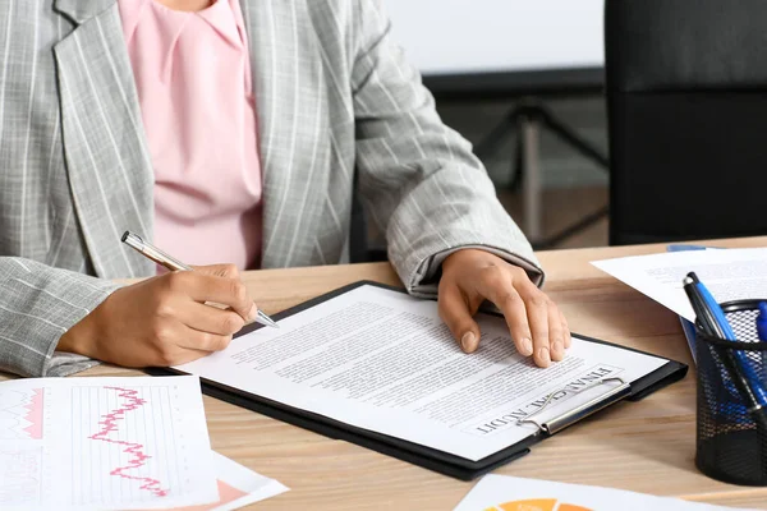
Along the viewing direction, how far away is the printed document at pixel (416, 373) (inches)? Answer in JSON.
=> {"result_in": 49.8}
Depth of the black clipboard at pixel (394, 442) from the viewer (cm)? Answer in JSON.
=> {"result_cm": 115.9}
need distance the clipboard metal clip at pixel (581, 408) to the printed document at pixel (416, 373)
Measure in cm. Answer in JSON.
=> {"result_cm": 14.3}
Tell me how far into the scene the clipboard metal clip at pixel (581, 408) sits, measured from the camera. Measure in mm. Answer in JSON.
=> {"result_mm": 1184}
